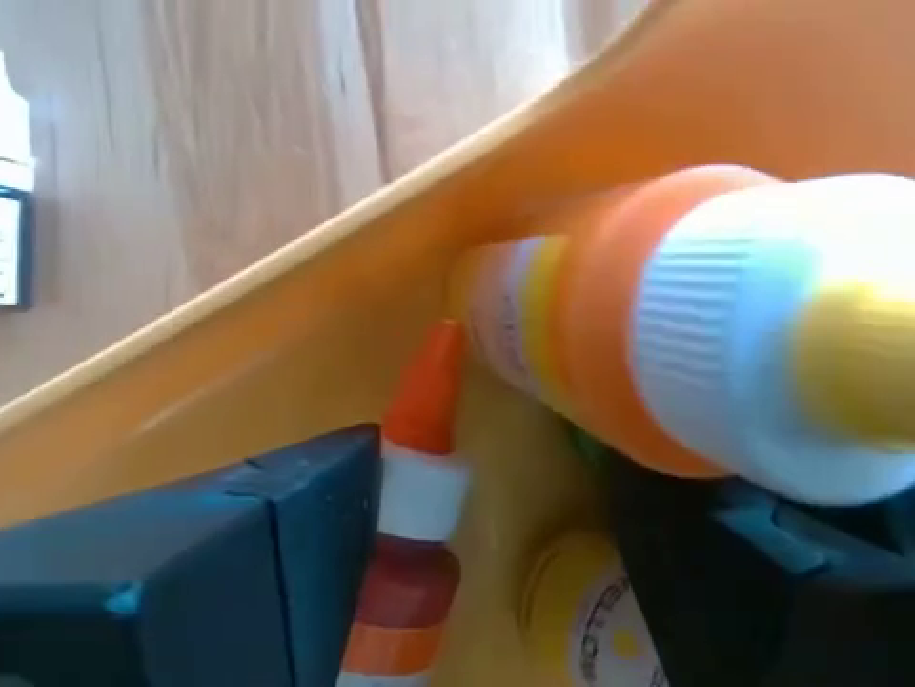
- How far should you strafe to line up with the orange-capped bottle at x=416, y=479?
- left 1.5cm
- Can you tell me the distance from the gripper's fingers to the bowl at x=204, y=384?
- 5.9cm
